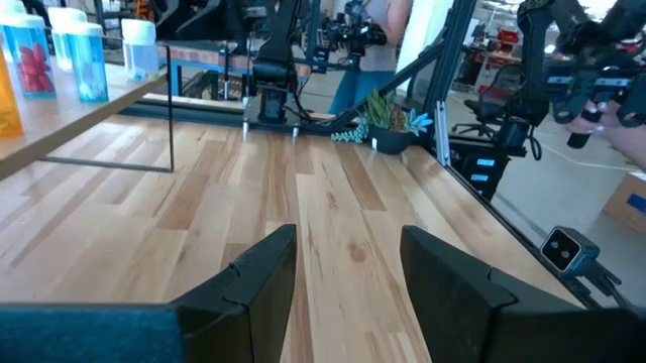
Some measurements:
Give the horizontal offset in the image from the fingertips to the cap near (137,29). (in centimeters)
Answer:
Looks like 22.4 centimeters to the left.
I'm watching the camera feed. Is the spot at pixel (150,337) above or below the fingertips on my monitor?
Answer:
The spot at pixel (150,337) appears below the fingertips in the picture.
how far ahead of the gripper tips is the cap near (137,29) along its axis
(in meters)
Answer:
0.307 meters in the pointing direction.
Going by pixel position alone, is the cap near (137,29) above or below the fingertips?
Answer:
In the photo, the cap near (137,29) is above the fingertips.
